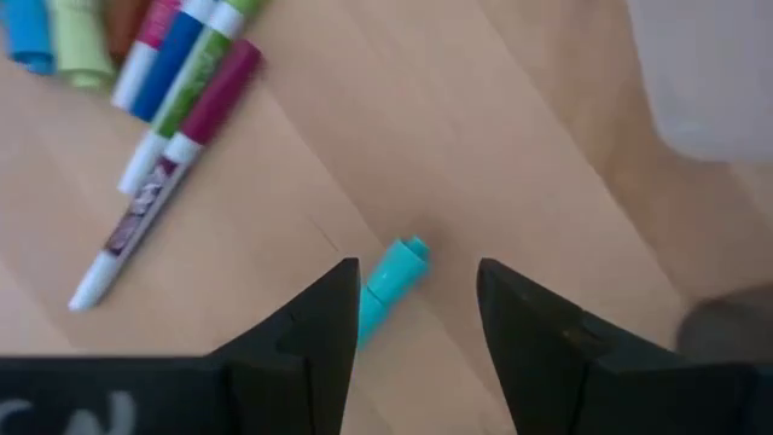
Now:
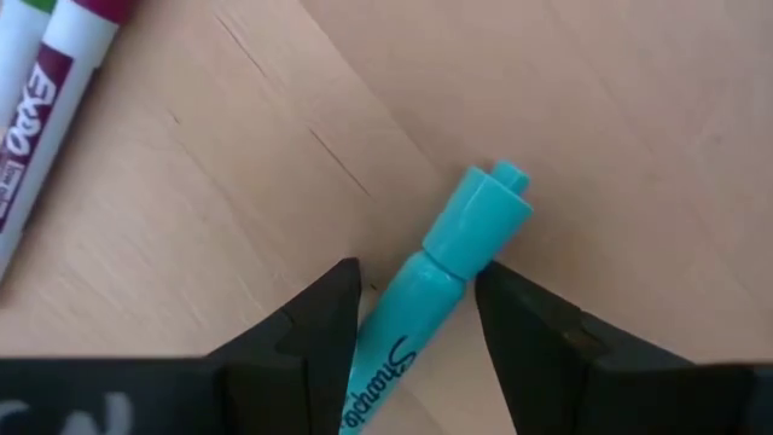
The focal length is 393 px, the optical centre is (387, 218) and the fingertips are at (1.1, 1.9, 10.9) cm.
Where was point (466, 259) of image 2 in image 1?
[387, 293]
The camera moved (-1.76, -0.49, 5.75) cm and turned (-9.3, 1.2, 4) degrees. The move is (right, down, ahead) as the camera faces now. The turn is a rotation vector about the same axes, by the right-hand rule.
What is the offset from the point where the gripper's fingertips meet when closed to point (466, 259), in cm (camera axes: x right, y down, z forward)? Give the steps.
Match in image 1: (387, 293)
Lens distortion: small
With the camera's turn undone = (387, 293) rotated by (9.3, -1.2, -4) degrees = (382, 228)
Disparity in x = 382 - 466 = -84 px
Pixels from centre = 382 - 387 = -5 px
Depth = (focal length * move right - pixels from centre * move ahead) / disparity = (393 * (-1.76) - (-5) * 5.75) / (-84) = (-691.68 - (-28.75)) / (-84) = -662.93 / (-84) = 7.9 cm
Right of the camera = (x - centre x) * depth / focal length = (466 - 387) * 7.9 / 393 = 1.6 cm
Down from the camera = (y - centre y) * depth / focal length = (259 - 218) * 7.9 / 393 = 0.8 cm
Offset = (right, down, depth) - fingertips = (1.6, 0.8, 7.9) - (1.1, 1.9, 10.9) = (0.5, -1.1, -3.0) cm
Would closing now pinch that exact spot? no
